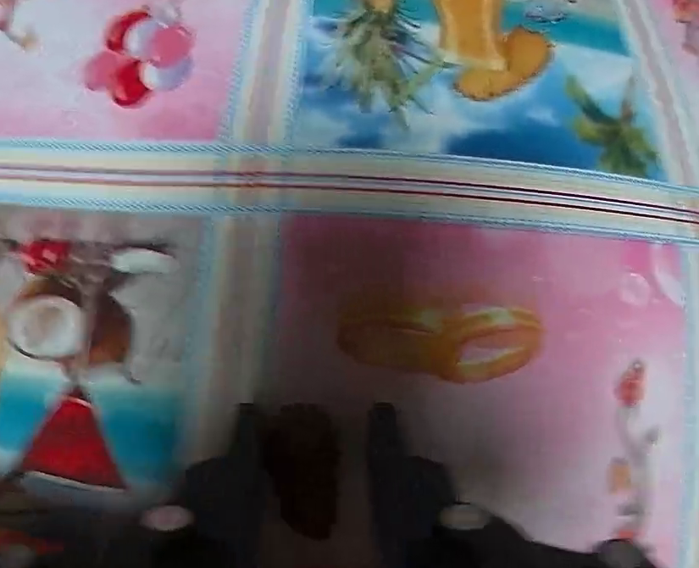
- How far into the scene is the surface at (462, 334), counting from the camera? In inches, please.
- About 5.4 inches.
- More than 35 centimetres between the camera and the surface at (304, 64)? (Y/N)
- N
